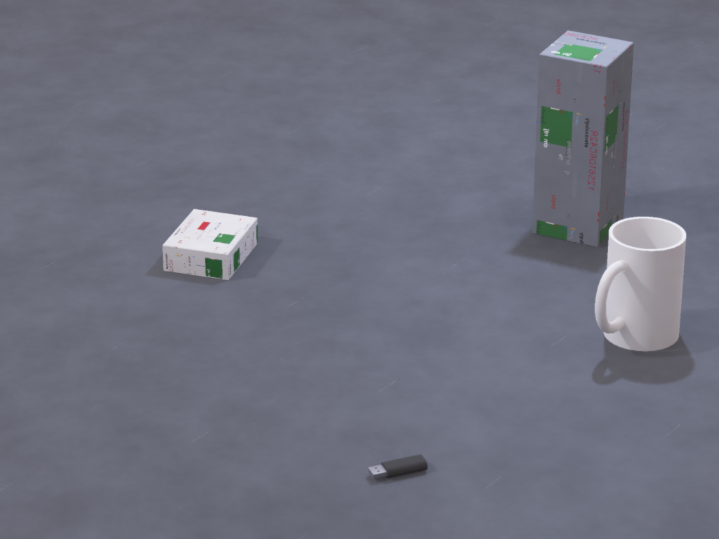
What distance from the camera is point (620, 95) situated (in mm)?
2254

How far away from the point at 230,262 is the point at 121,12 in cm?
73.2

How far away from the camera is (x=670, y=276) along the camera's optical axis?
2076 millimetres

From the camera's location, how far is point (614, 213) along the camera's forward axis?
2.315 m

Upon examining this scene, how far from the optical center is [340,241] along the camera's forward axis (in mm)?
2302

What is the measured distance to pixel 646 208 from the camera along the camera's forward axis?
236.8cm

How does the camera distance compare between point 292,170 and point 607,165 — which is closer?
point 607,165

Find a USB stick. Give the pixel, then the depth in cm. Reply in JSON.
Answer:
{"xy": [399, 467], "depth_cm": 191.0}

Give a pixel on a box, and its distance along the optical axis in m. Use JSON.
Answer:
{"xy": [581, 137], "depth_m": 2.246}

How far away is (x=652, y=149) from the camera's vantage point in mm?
2500

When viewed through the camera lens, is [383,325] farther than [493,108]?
No

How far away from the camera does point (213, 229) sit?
7.411 ft

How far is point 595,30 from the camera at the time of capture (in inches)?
110.69

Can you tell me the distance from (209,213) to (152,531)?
521 millimetres

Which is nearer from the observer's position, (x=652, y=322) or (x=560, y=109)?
(x=652, y=322)

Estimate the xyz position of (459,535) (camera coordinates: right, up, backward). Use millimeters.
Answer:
(79, -211, -1837)

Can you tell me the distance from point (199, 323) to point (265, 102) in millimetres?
523

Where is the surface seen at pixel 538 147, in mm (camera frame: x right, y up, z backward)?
(176, 120, -2273)

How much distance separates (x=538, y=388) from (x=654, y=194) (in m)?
0.427
